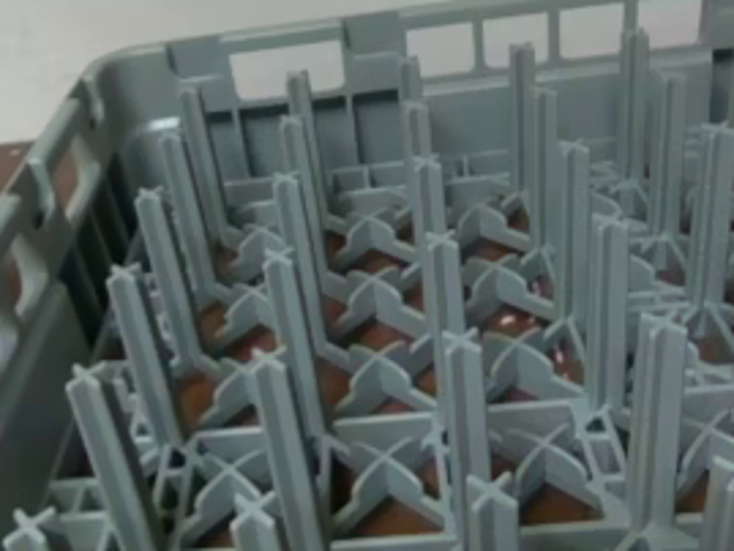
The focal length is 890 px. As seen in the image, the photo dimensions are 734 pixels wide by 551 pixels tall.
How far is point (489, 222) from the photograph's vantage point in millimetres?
432

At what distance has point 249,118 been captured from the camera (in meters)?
0.48

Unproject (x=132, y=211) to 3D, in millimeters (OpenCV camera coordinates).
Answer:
(-122, -33, 452)

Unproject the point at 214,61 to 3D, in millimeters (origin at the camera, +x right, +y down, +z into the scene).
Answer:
(-82, -115, 464)

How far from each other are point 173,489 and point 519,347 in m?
0.14

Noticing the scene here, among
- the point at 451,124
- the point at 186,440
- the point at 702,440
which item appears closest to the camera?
the point at 702,440

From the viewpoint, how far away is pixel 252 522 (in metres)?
0.20

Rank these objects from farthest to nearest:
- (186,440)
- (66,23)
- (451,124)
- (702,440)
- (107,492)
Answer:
(66,23), (451,124), (186,440), (702,440), (107,492)

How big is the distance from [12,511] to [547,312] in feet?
0.72

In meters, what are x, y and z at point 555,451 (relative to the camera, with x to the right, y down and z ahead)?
(0.061, 0.058, 0.301)

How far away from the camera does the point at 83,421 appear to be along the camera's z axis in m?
0.25

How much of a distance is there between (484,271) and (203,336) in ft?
0.41

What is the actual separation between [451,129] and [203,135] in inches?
5.24

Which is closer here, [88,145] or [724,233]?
[724,233]

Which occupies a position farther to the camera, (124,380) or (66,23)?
(66,23)

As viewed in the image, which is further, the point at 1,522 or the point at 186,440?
the point at 186,440

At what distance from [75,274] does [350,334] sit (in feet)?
0.40

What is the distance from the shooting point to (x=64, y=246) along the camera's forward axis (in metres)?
0.37

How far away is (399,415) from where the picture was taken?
327mm

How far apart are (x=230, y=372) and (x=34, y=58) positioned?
1.133 ft

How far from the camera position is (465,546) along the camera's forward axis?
28.0cm

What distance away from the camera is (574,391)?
332mm

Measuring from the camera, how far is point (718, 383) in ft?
1.07
